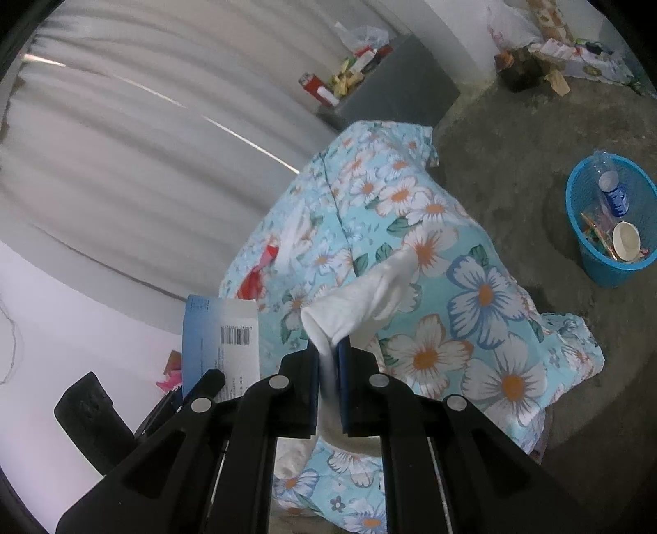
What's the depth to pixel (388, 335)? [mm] 214
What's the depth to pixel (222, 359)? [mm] 200
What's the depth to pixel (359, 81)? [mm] 802
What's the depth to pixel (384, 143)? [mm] 353
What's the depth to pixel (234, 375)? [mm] 197
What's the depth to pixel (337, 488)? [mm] 162
